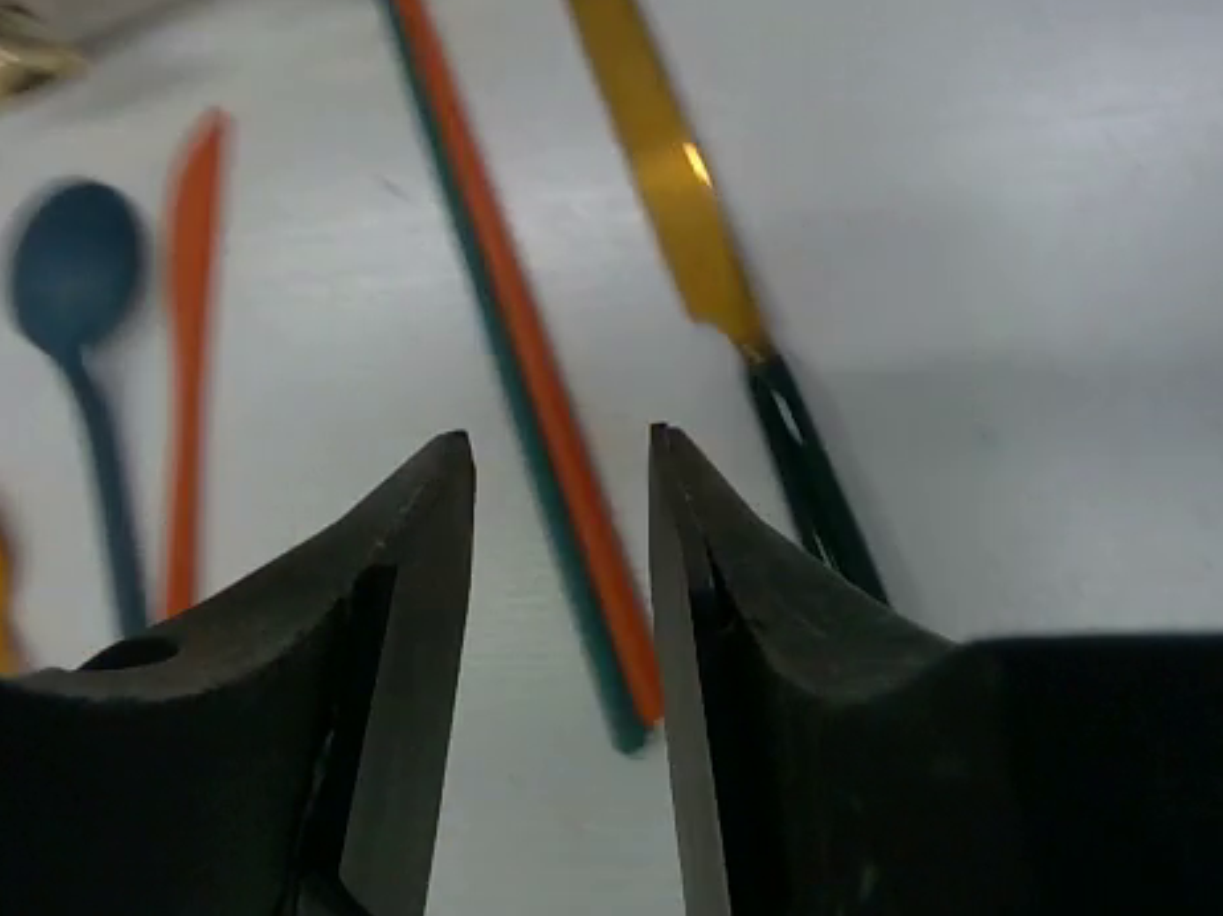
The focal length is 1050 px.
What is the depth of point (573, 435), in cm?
22.9
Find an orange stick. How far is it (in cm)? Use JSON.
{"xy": [594, 525], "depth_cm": 22.9}
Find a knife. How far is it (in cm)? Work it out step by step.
Position in the image: (671, 165)
Edge pixels: (661, 252), (727, 224)
Size in the image = sqrt((727 - 661)^2 + (252 - 224)^2) = 72 px
Actual size: about 1.5 cm
Depth = focal length * actual size / size in the image = 1050 * 1.5 / 72 = 21.9 cm
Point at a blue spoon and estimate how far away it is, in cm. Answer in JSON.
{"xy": [75, 271], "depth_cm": 26.2}
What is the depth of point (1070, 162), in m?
0.197
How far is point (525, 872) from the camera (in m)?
0.244
